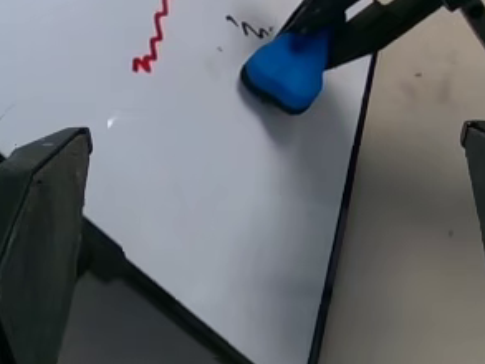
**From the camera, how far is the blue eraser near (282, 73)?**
160 millimetres

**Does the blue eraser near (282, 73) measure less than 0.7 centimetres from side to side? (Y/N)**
N

